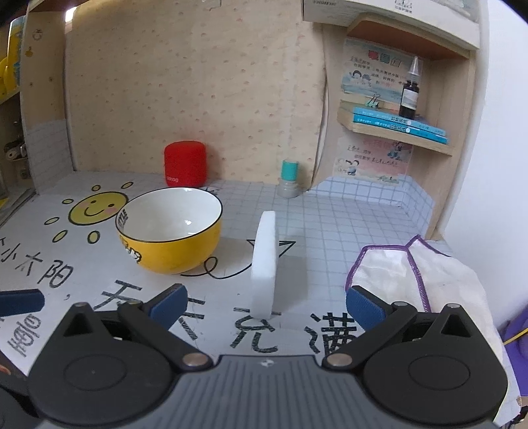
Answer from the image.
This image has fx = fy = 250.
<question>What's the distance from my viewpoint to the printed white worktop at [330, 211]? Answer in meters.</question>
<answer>Roughly 0.385m</answer>
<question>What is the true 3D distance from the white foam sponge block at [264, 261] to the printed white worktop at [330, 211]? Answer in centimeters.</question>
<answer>Roughly 22.7cm</answer>
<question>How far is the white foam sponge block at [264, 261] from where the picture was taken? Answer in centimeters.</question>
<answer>Roughly 19.0cm</answer>
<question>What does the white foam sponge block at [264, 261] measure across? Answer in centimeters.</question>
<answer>Roughly 2.0cm</answer>
